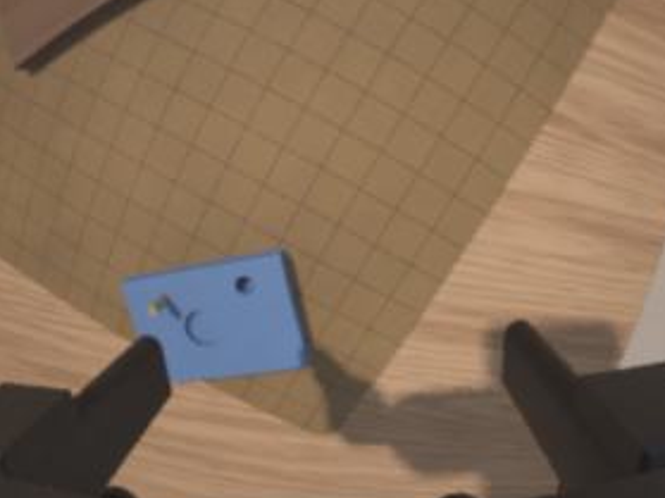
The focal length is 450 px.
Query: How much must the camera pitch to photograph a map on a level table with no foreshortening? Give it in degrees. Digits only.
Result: 18
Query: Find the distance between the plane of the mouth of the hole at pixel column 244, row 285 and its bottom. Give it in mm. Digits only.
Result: 7
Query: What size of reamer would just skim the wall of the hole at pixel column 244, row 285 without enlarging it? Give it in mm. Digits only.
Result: 8
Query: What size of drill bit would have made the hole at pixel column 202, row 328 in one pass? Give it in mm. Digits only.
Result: 17
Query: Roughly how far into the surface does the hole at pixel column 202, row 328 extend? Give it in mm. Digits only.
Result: 4
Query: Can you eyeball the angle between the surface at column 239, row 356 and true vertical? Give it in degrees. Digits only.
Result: 90
